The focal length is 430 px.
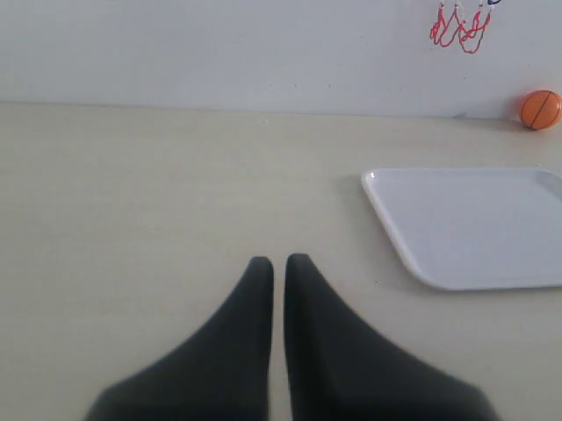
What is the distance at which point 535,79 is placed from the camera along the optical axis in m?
0.672

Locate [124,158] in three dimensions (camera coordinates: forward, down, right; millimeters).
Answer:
(535, -40, -191)

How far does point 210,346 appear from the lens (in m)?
0.071

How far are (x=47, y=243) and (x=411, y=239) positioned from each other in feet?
1.131

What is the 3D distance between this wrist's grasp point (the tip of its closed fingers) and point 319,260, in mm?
285

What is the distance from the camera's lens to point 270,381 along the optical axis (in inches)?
11.74

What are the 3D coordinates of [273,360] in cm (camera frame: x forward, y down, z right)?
(31.5, 12.3, -0.4)

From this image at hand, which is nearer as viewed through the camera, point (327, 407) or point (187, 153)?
point (327, 407)

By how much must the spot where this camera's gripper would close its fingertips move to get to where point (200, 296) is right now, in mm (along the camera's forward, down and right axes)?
(235, 54, -66)

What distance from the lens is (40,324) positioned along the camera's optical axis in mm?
323

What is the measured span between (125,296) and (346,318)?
1.005 feet

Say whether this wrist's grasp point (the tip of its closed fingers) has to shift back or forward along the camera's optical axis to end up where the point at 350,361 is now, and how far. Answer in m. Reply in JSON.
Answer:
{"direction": "back", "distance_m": 0.054}

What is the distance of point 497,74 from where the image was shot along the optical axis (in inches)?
26.17

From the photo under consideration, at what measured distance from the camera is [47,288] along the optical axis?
13.89 inches

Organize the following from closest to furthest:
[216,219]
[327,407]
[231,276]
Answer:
1. [327,407]
2. [231,276]
3. [216,219]

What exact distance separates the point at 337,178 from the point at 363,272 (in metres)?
0.163

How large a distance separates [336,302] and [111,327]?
28.3 centimetres

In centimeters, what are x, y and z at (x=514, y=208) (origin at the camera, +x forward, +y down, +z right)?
(49.5, 2.0, 26.6)

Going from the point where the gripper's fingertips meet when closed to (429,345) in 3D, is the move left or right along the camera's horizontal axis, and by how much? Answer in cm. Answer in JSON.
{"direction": "right", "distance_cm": 11.2}

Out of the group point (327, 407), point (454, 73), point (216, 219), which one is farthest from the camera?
point (454, 73)

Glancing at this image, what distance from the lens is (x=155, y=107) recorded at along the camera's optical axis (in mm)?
673

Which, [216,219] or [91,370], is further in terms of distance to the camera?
[216,219]

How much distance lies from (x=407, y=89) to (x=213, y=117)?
11.90 inches

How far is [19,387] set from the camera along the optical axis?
28.1cm

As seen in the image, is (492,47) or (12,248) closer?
(12,248)

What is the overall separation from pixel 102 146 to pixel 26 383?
33.5 centimetres

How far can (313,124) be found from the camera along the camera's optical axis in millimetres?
661
